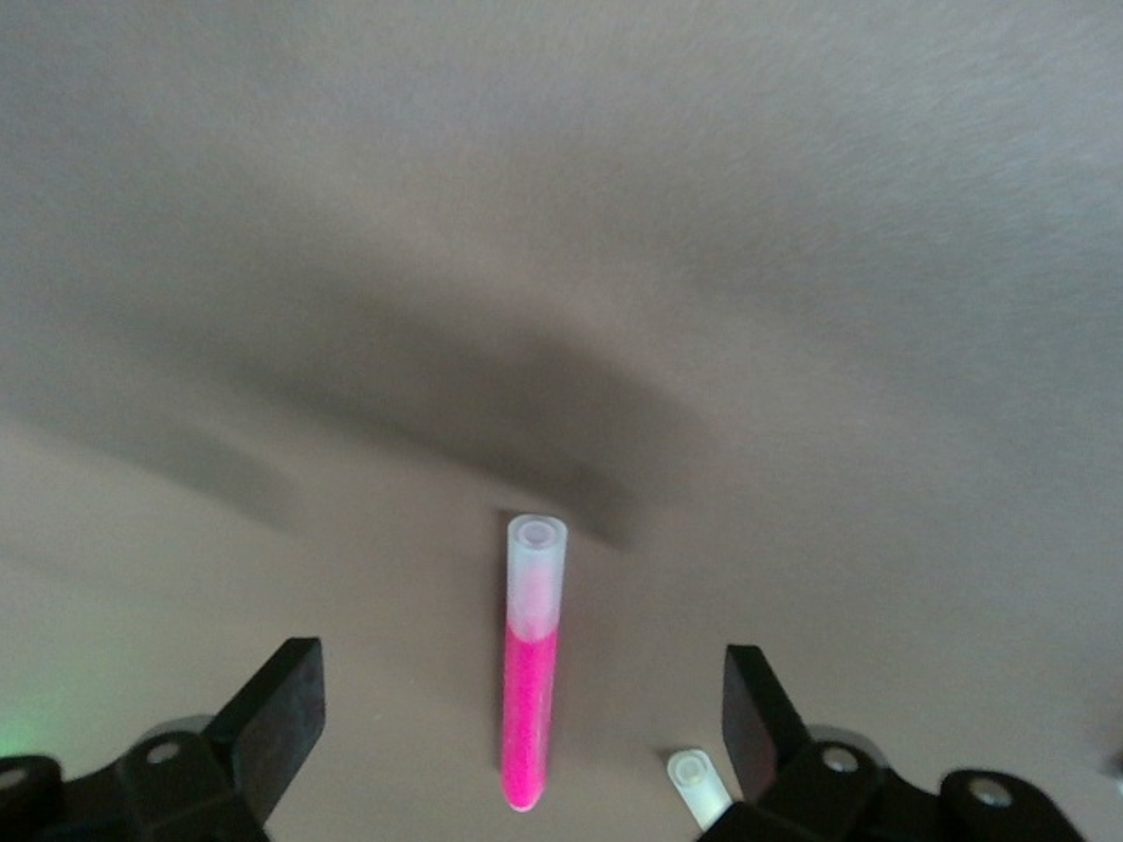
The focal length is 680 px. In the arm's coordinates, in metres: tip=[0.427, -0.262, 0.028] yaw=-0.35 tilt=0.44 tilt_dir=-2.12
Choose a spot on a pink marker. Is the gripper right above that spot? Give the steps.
Pink marker: pixel (536, 539)
Where the gripper would land: (537, 604)
Gap right in the image ≈ 0.000 m
Gap up in the image ≈ 0.019 m
Image right, in the arm's axes = (cos(yaw), sin(yaw)) = (cos(-0.35), sin(-0.35)) = (0.939, -0.343)
Image up, in the arm's axes = (-sin(yaw), cos(yaw)) = (0.343, 0.939)
Move = gap right * image right + gap up * image up = 0.000 * (0.939, -0.343) + 0.019 * (0.343, 0.939) = (0.007, 0.018) m
New position = tip + move = (0.427, -0.262) + (0.007, 0.018) = (0.434, -0.244) m
Length of the move = sqrt(0.007^2 + 0.018^2) = 0.019 m
Lined up (within 0.02 m)? 0.019 < 0.02, so yes
